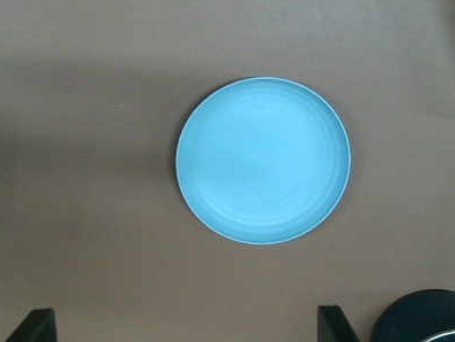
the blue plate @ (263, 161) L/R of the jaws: Right
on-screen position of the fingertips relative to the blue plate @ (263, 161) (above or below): Below
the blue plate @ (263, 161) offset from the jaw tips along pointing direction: 0.369 m
